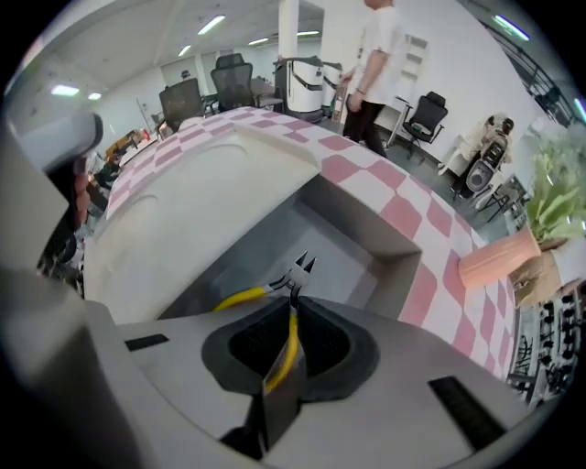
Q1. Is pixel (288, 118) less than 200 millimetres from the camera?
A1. no

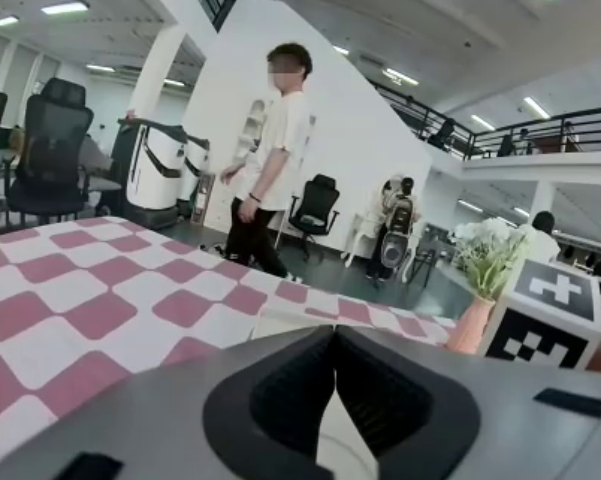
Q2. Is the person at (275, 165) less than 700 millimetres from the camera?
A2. no

